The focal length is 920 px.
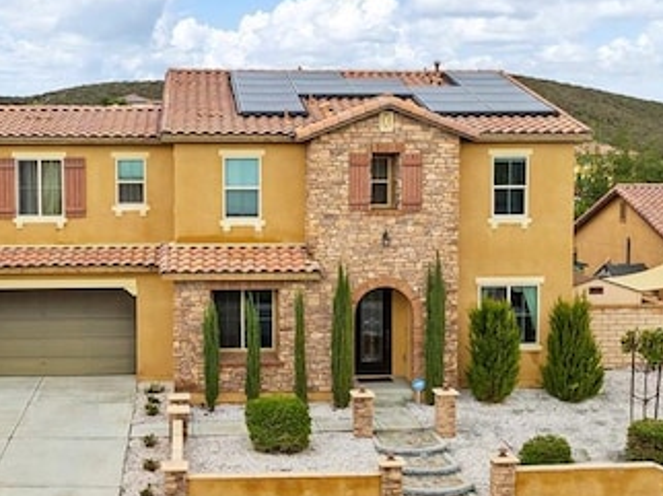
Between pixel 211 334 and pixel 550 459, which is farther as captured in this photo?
pixel 211 334

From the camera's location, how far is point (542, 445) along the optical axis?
15599 mm

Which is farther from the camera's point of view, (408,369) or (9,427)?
(408,369)

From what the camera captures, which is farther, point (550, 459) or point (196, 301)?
point (196, 301)

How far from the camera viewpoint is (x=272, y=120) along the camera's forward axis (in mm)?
20768

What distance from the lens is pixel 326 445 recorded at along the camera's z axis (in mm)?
17073

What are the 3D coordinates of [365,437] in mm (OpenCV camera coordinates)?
(607, 3511, 17482)

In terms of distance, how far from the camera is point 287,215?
20654 millimetres

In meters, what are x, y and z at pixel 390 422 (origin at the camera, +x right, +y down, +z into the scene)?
(1.11, 3.38, 18.26)

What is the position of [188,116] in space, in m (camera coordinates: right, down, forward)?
(-3.30, -3.04, 20.99)

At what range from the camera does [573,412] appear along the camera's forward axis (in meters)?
19.8

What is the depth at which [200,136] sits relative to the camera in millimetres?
20063

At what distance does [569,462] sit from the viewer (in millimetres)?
15715

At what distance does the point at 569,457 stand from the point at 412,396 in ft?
16.2

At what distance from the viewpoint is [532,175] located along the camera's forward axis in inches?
838

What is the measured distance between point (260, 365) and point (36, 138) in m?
7.31

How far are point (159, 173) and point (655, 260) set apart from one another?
17564 millimetres

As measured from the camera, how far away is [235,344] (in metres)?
20.2

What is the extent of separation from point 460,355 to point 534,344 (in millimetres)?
1817

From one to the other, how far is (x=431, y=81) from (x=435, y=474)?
11.7 meters

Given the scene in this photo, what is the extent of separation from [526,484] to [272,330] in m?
7.21
